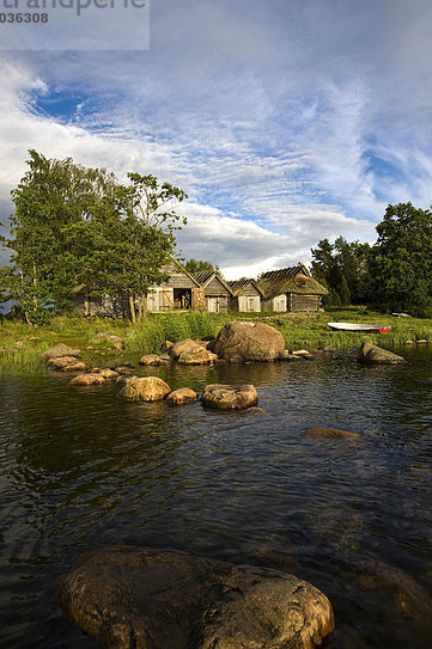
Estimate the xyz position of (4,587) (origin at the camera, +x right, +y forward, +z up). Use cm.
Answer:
(-198, 364, -246)

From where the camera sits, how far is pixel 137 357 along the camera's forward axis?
20.3 metres

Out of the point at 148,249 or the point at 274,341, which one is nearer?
the point at 274,341

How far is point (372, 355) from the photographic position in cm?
1796

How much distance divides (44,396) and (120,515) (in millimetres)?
7997

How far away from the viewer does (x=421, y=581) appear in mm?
3666

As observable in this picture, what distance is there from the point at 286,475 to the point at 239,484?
2.56 feet

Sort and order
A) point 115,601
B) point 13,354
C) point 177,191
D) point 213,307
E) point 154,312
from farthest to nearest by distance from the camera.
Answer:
point 213,307
point 154,312
point 177,191
point 13,354
point 115,601

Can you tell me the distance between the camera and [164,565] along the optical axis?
3605 mm

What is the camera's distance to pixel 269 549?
416cm

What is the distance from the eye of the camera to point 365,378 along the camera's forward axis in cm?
1433

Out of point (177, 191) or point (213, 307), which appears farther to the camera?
point (213, 307)

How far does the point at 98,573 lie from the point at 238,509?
2039mm

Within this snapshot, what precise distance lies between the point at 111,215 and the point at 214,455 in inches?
1072

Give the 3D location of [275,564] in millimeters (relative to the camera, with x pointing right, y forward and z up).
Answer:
(591, 3919, -2382)

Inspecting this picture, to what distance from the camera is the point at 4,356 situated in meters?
19.5

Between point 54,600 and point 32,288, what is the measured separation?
88.6 ft

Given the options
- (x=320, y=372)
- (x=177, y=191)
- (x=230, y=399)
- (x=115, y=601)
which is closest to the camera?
(x=115, y=601)

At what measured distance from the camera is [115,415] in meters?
9.56

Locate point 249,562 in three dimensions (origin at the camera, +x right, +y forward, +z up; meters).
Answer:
(0.33, 3.94, -2.37)

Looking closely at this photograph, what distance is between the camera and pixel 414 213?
51.1 m

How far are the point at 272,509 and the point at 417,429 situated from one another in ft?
15.7

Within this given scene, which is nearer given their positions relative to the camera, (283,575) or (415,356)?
(283,575)
